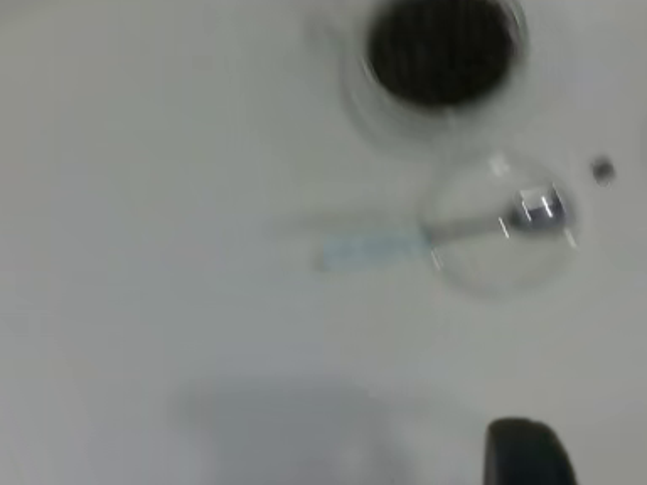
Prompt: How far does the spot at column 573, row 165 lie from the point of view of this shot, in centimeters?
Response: The spot at column 573, row 165 sits about 59 cm away.

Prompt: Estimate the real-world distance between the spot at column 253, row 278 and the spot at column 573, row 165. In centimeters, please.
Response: 20 cm

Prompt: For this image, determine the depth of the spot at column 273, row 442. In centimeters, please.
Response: Around 58 cm.

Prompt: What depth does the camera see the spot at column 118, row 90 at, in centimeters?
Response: Looks like 62 cm.

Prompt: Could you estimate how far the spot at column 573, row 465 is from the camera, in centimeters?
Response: It's about 56 cm away.

